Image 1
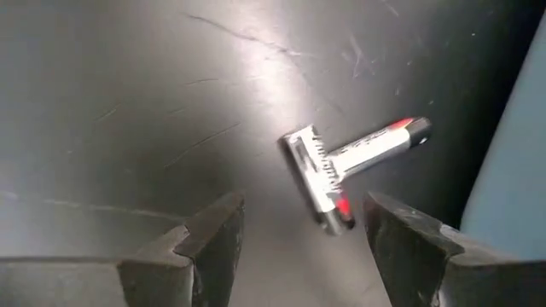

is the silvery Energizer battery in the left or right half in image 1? right
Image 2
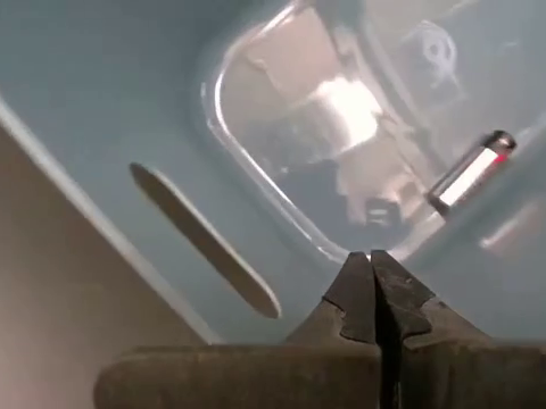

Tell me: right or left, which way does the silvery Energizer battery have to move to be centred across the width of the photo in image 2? left
